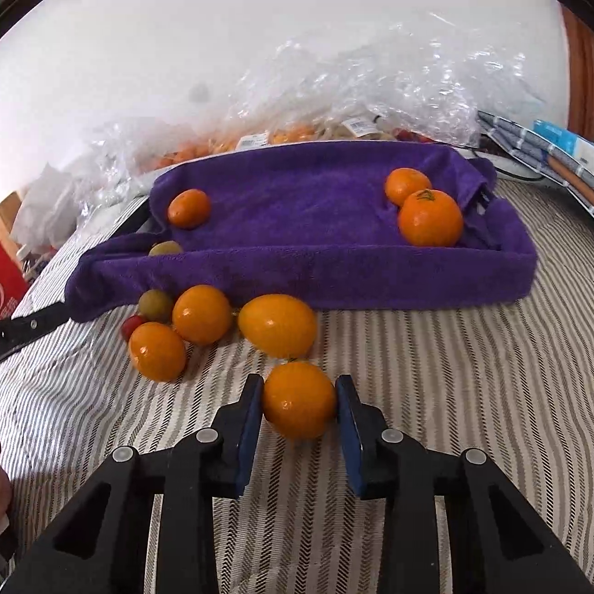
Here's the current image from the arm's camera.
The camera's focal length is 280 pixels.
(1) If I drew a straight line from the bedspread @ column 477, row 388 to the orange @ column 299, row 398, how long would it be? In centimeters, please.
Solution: 8.9 cm
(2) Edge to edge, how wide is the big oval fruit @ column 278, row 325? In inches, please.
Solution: 1.6 in
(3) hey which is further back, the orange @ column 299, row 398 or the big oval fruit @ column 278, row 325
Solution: the big oval fruit
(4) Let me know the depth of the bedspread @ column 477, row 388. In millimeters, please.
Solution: 115 mm
